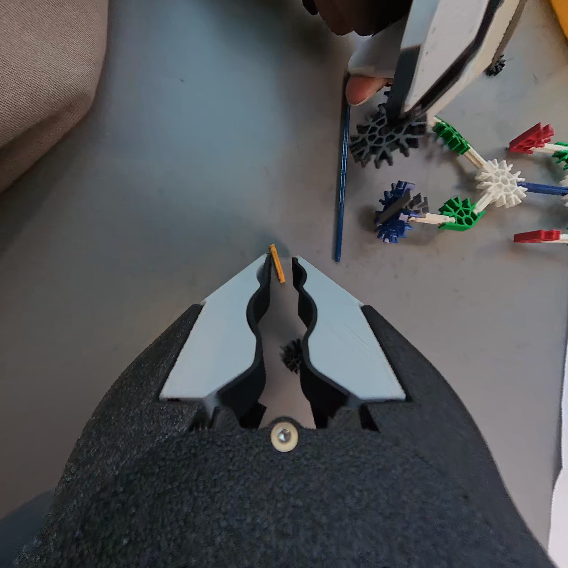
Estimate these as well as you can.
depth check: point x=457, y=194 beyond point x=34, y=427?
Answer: yep
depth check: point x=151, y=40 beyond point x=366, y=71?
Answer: yep
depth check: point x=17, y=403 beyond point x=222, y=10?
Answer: nope
